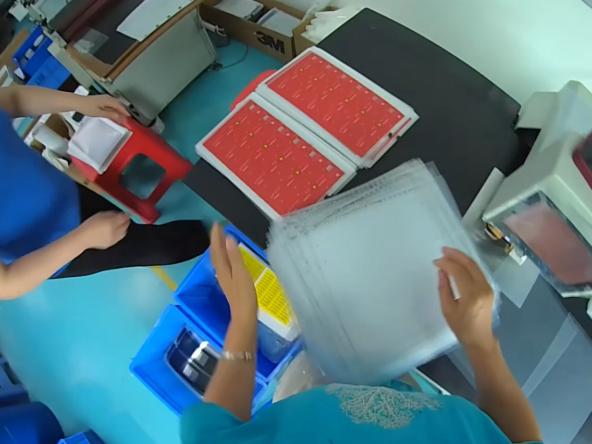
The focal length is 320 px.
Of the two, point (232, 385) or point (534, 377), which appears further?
point (534, 377)

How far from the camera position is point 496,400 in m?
0.328

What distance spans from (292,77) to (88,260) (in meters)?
0.716

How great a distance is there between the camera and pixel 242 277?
1.573 feet

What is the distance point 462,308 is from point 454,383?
269mm

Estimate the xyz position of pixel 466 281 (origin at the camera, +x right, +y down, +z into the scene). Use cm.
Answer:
(22.8, 7.6, 38.3)

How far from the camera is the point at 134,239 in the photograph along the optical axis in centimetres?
103.8

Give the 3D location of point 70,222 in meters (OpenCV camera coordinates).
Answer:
(-0.564, -0.015, 0.658)

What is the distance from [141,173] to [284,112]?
128.1 cm

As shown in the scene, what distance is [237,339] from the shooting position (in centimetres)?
45.9

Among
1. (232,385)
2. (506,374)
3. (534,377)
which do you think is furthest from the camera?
(534,377)

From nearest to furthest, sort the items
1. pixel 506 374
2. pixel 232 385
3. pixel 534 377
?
1. pixel 506 374
2. pixel 232 385
3. pixel 534 377

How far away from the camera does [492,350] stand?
0.351 m

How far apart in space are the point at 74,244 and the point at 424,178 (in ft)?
2.403

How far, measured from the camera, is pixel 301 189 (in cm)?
61.9

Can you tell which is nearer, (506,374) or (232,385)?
(506,374)

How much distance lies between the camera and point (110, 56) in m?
0.895

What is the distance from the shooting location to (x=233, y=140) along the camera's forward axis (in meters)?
0.663

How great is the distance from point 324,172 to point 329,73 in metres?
0.253

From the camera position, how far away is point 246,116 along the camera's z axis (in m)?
0.673

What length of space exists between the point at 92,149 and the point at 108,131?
0.090 meters

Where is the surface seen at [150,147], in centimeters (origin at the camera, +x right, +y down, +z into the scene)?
(-58.9, -31.2, 118.6)
